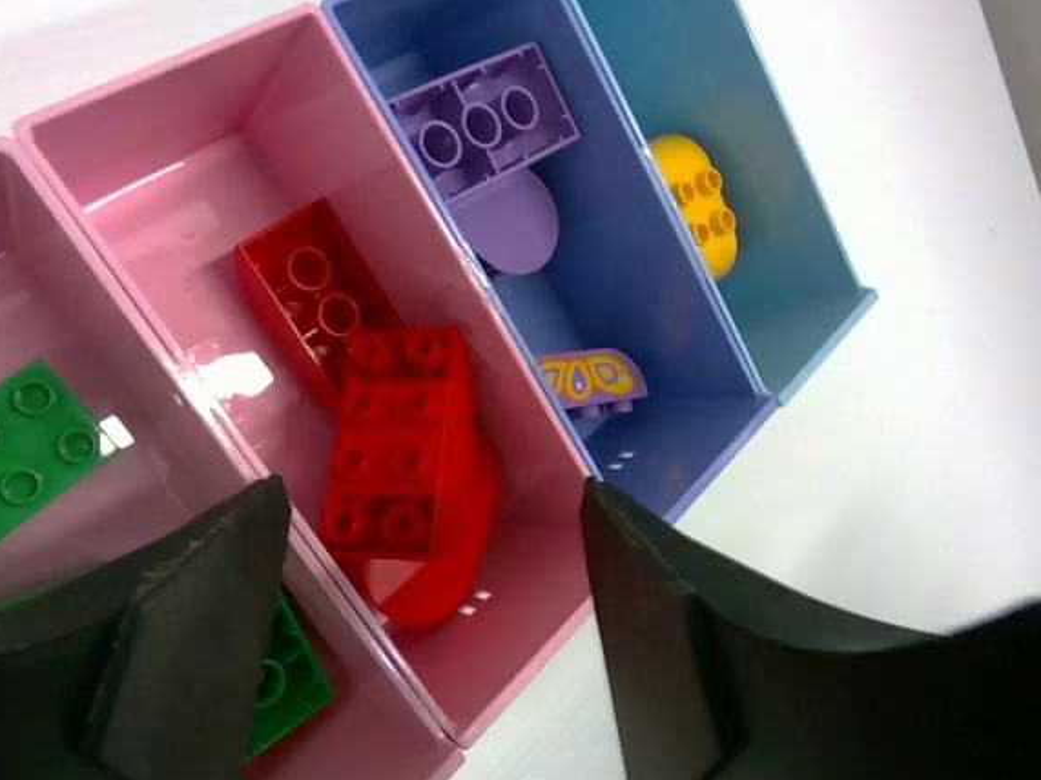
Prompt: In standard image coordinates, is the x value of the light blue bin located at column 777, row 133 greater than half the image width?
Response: yes

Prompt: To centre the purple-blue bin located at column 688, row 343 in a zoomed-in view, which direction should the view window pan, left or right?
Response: right

